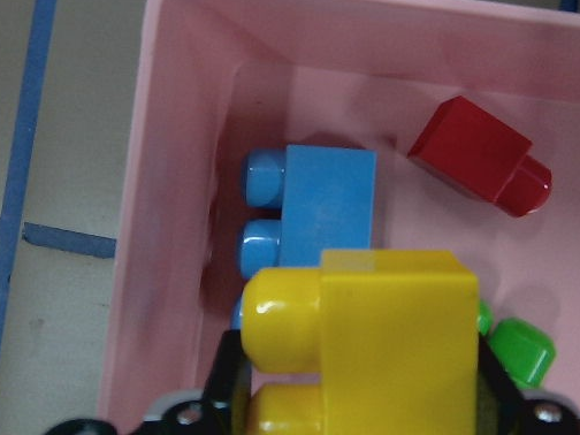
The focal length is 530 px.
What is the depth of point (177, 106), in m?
0.185
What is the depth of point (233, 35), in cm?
21.4
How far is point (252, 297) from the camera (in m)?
0.145
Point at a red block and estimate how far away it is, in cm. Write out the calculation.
Location: (466, 146)
Edge pixels: (468, 190), (508, 127)
Size in pixels = sqrt((508 - 468)**2 + (190 - 127)**2) = 75 px
True size ~ 3.2 cm
Distance from the camera = focal length * true size / size in pixels = 530 * 3.2 / 75 = 22.6 cm
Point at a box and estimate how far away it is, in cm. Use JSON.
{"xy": [259, 60], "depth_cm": 25.6}
